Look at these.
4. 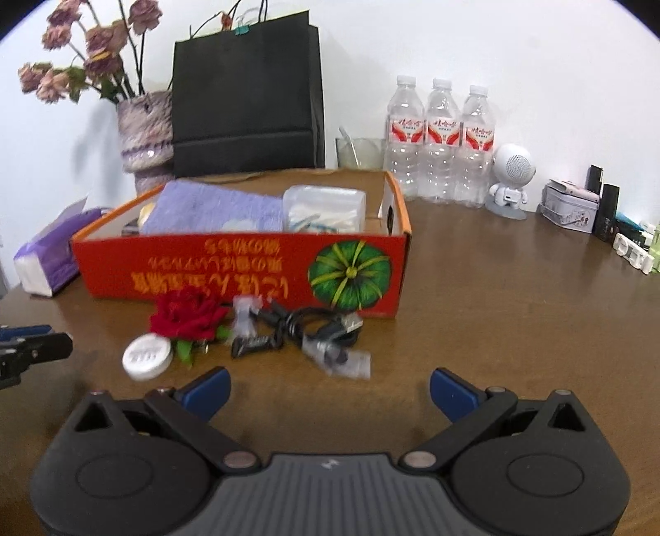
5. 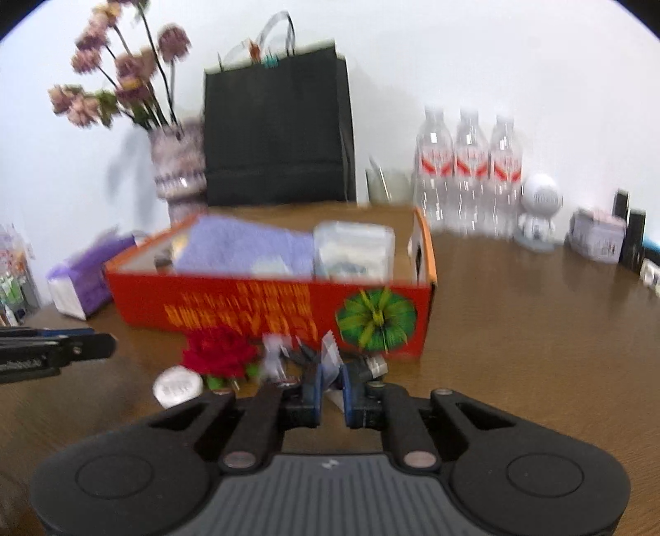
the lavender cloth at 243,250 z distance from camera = 31.3 cm
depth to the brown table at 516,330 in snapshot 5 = 25.5 cm
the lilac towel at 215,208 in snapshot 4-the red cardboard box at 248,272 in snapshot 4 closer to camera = the red cardboard box
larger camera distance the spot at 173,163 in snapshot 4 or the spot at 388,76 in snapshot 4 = the spot at 173,163 in snapshot 4
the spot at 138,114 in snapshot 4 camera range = 38.9 cm
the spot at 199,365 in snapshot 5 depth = 20.7 cm
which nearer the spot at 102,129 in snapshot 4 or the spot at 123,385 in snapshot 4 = the spot at 123,385 in snapshot 4
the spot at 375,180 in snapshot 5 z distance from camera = 50.9 cm
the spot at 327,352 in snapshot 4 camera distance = 19.1 cm
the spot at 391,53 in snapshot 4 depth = 39.9 cm
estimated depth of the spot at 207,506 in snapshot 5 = 4.0 cm
